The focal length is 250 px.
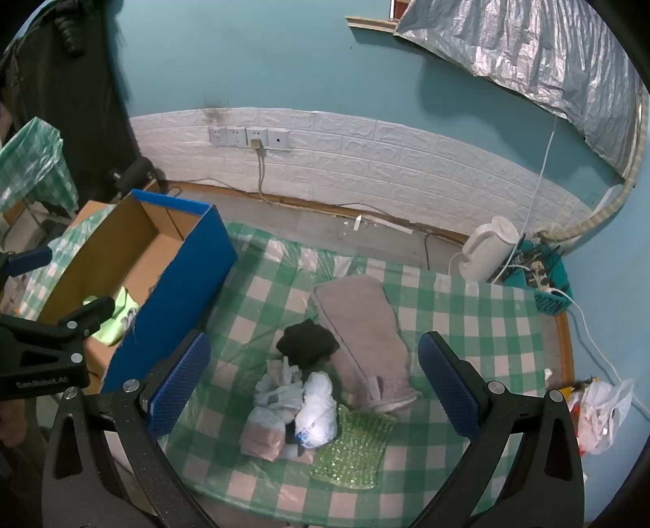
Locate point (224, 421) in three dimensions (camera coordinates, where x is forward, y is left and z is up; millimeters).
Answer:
(251, 111, -196)

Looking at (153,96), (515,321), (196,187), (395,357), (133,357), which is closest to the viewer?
(133,357)

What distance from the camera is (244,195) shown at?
1037 mm

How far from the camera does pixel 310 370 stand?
0.31 meters

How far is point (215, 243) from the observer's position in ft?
1.04

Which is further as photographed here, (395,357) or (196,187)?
(196,187)

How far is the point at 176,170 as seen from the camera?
3.326ft

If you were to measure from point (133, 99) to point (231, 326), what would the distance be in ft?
3.70

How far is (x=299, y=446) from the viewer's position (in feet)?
0.80

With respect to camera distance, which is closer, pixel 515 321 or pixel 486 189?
pixel 515 321

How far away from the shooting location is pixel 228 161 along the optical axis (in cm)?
91.3

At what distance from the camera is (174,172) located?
1.03m

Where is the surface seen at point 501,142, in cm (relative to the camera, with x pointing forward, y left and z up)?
(54.9, -58.1, 37.5)

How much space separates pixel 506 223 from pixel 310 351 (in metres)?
0.78

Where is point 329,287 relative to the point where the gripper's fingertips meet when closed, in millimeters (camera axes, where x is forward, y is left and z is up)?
(233, -21, 2)

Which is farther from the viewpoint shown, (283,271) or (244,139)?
(244,139)

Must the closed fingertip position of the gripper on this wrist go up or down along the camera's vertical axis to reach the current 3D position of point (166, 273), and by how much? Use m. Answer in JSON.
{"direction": "up", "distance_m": 0.025}

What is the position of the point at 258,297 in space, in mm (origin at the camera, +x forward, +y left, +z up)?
(355, 80, -50)

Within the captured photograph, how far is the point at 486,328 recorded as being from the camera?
0.34 metres

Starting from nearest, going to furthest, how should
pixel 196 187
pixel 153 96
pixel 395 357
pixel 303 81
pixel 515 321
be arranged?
pixel 395 357
pixel 515 321
pixel 303 81
pixel 153 96
pixel 196 187

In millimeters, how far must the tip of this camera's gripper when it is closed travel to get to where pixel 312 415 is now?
170

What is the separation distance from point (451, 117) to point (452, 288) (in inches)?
21.06

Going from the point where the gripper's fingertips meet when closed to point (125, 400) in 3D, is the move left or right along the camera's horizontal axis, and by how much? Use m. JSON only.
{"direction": "left", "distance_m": 0.060}

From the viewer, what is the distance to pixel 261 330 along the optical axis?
0.33 m

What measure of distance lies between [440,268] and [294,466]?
2.729 ft

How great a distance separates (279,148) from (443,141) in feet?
1.82

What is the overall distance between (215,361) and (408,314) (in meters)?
0.28
